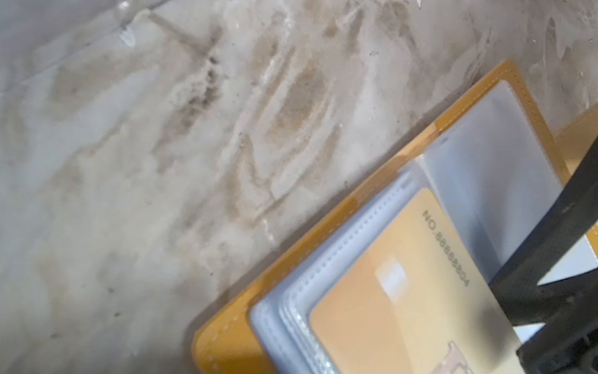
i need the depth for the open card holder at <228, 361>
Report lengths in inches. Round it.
4in
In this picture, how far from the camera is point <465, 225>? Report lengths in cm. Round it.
14cm
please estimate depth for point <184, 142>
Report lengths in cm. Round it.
10cm
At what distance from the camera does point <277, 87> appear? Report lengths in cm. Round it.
12cm
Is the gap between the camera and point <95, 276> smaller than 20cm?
yes
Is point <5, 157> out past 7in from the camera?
no
